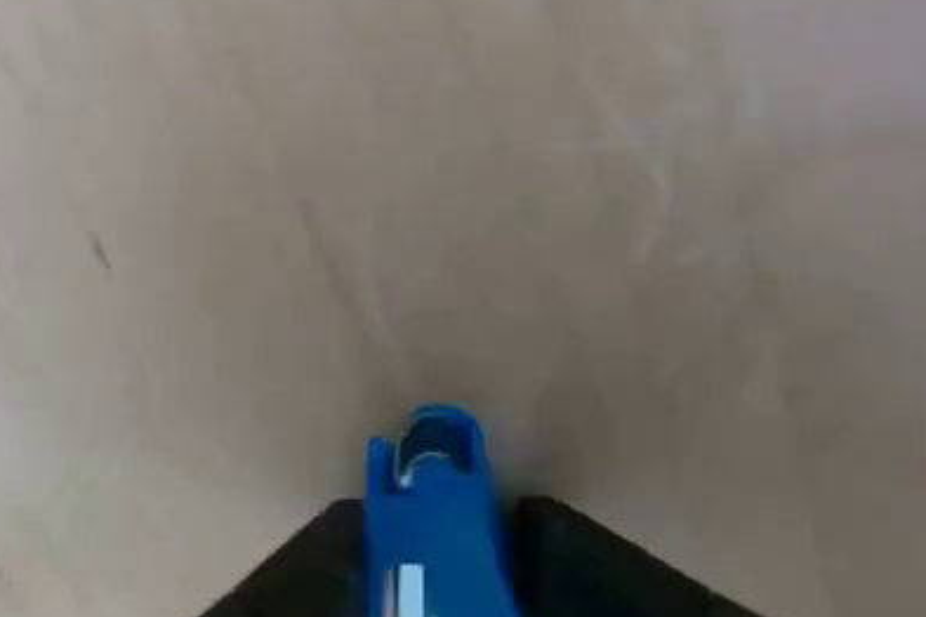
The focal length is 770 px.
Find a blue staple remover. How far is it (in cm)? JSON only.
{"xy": [434, 531], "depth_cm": 9.2}
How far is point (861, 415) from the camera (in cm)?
9.2
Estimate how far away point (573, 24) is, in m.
0.080
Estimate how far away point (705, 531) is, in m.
0.103
